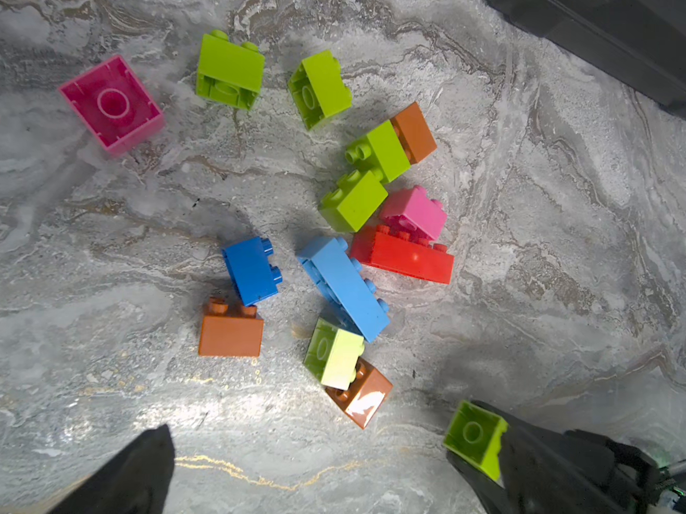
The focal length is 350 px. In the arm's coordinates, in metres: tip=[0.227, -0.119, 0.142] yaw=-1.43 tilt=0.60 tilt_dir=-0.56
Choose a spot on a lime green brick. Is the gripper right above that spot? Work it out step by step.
Lime green brick: at (229, 66)
Where the gripper would land: (258, 349)
Offset right in the picture ≈ -0.014 m
Offset up in the picture ≈ 0.138 m
Picture right, in the arm's axes = (cos(yaw), sin(yaw)) = (cos(-1.43), sin(-1.43)) = (0.140, -0.990)
Picture up, in the arm's axes = (-sin(yaw), cos(yaw)) = (0.990, 0.140)
Move = offset right * picture right + offset up * picture up = -0.014 * (0.140, -0.990) + 0.138 * (0.990, 0.140) = (0.135, 0.033) m
Target = tip + move = (0.227, -0.119) + (0.135, 0.033) = (0.362, -0.086) m
Length of the move = sqrt(0.135^2 + 0.033^2) = 0.139 m
Lined up (within 0.02 m)? 0.139 >= 0.02, so no
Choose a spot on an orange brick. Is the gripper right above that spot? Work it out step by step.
Orange brick: at (233, 325)
Where the gripper would land: (258, 349)
Offset right in the picture ≈ -0.013 m
Offset up in the picture ≈ 0.013 m
Picture right, in the arm's axes = (cos(yaw), sin(yaw)) = (cos(-1.43), sin(-1.43)) = (0.140, -0.990)
Picture up, in the arm's axes = (-sin(yaw), cos(yaw)) = (0.990, 0.140)
Move = offset right * picture right + offset up * picture up = -0.013 * (0.140, -0.990) + 0.013 * (0.990, 0.140) = (0.011, 0.015) m
Target = tip + move = (0.227, -0.119) + (0.011, 0.015) = (0.238, -0.104) m
Length of the move = sqrt(0.011^2 + 0.015^2) = 0.019 m
Lined up (within 0.02 m)? 0.019 < 0.02, so yes
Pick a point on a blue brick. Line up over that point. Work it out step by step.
Blue brick: at (257, 279)
Where the gripper would land: (258, 349)
Offset right in the picture ≈ 0.000 m
Offset up in the picture ≈ 0.035 m
Picture right, in the arm's axes = (cos(yaw), sin(yaw)) = (cos(-1.43), sin(-1.43)) = (0.140, -0.990)
Picture up, in the arm's axes = (-sin(yaw), cos(yaw)) = (0.990, 0.140)
Move = offset right * picture right + offset up * picture up = 0.000 * (0.140, -0.990) + 0.035 * (0.990, 0.140) = (0.035, 0.005) m
Target = tip + move = (0.227, -0.119) + (0.035, 0.005) = (0.262, -0.114) m
Length of the move = sqrt(0.035^2 + 0.005^2) = 0.035 m
Lined up before moving (within 0.02 m)? 0.035 >= 0.02, so no
